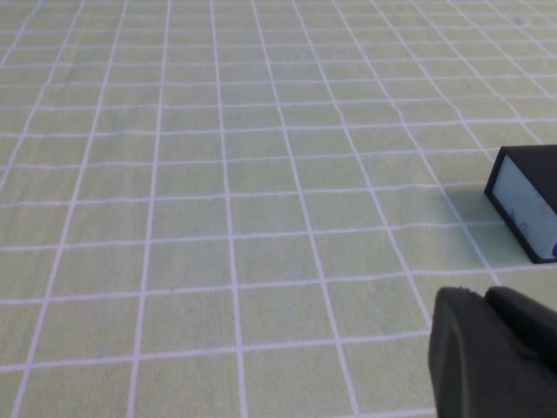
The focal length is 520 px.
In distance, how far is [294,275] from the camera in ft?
0.949

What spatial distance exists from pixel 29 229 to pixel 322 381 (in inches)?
7.71

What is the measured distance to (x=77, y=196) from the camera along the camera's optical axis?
0.340 m

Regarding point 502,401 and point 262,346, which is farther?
point 262,346

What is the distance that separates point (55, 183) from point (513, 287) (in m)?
0.288

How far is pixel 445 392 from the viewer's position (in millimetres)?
102

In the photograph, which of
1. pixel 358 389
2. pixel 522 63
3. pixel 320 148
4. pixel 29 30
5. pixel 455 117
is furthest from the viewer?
pixel 29 30

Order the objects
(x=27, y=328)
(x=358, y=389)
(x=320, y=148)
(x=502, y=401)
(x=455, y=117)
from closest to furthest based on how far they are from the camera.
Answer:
(x=502, y=401) → (x=358, y=389) → (x=27, y=328) → (x=320, y=148) → (x=455, y=117)

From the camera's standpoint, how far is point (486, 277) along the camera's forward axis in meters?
0.290

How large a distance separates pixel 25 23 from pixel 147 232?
37.7cm

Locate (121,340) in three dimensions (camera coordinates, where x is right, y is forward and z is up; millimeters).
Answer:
(-74, 255, -59)

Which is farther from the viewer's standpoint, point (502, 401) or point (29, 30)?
point (29, 30)

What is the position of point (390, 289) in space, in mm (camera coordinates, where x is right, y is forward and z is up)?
(62, 283, -39)

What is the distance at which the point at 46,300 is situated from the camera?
0.273m

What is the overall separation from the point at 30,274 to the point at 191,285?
8.8 centimetres

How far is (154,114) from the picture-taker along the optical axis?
0.423 metres

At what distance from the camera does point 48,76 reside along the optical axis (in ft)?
1.541

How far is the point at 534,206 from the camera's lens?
0.302m

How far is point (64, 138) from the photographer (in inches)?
15.46

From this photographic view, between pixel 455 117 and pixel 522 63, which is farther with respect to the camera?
pixel 522 63

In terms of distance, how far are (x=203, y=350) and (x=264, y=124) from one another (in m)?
0.214

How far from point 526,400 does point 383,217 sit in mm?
260

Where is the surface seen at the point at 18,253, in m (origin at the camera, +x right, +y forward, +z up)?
(-0.145, 0.299, -0.021)
